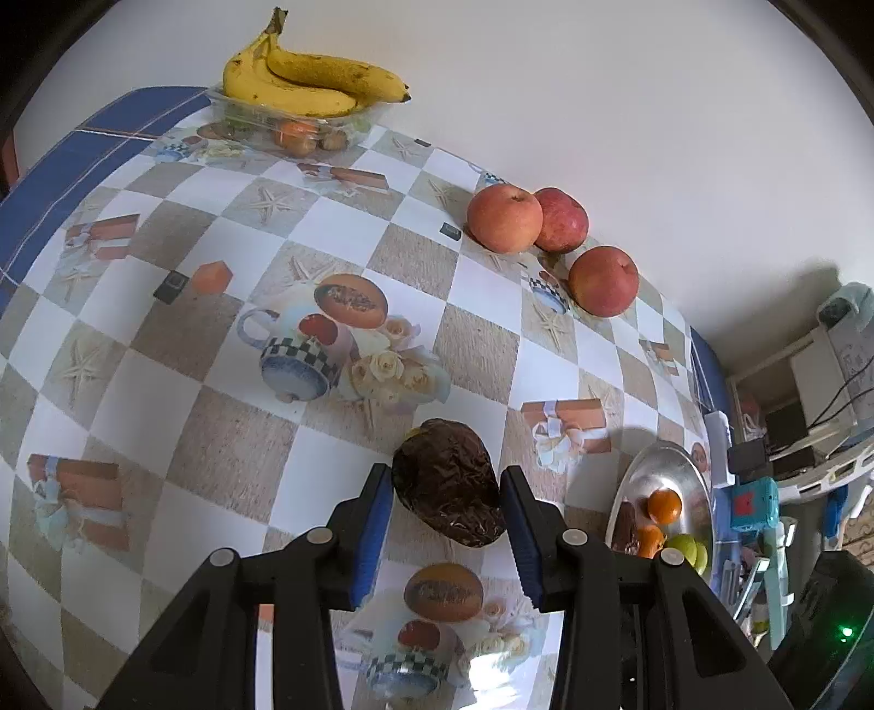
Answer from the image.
> If the orange at (662, 506) and the wrinkled dark fruit at (444, 479) swapped places, would the orange at (662, 506) look bigger to the camera afterward?
yes
> Reading the image from its left edge, does the orange at (662, 506) come later than the wrinkled dark fruit at (444, 479)?
yes
> If the camera's view of one object were obstructed by the other after lining them up, which would be doing the obstructing, the orange at (662, 506) or the wrinkled dark fruit at (444, 479)?
the wrinkled dark fruit
> Shove the orange at (662, 506) away from the wrinkled dark fruit at (444, 479): does it go left or right in this picture?
right
